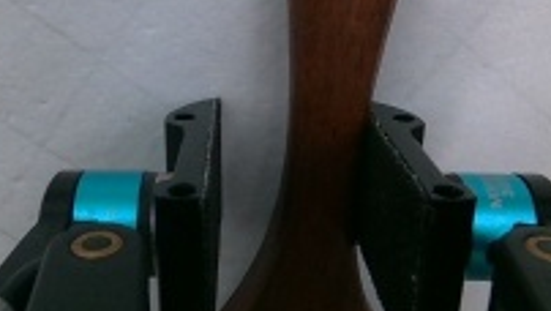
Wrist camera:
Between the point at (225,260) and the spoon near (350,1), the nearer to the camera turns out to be the spoon near (350,1).
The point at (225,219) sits 11.2 cm from the camera.
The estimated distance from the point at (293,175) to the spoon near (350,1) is 2.6 cm.
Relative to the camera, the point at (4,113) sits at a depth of 9.8 cm.
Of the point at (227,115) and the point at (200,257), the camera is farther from the point at (227,115).
